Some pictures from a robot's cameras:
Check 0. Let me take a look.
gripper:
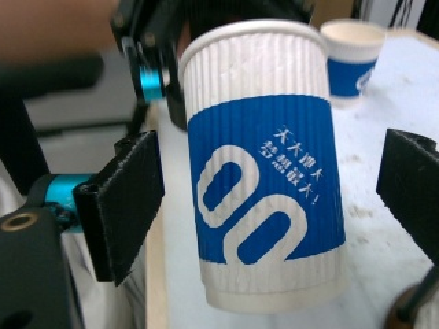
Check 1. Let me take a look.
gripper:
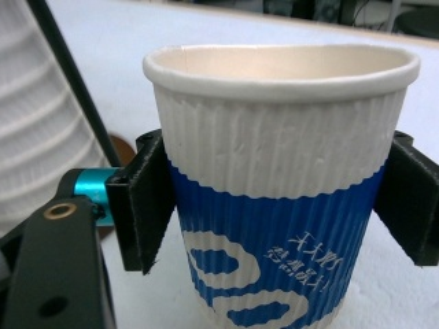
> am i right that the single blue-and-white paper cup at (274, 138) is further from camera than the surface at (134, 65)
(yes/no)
No.
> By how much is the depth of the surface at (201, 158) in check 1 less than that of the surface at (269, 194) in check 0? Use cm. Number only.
3.3
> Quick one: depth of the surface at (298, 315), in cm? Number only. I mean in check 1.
8.4
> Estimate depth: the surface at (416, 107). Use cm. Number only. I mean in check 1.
22.0
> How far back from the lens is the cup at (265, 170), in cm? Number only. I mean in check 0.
9.8
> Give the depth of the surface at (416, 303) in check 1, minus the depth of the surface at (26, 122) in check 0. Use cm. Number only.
-34.5
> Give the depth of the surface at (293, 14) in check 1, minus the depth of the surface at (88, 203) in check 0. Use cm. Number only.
136.4
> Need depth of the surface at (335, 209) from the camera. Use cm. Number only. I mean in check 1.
6.5
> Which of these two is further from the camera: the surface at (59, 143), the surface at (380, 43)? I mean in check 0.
surface at (59, 143)
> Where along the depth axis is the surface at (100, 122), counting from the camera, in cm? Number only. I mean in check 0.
151.1
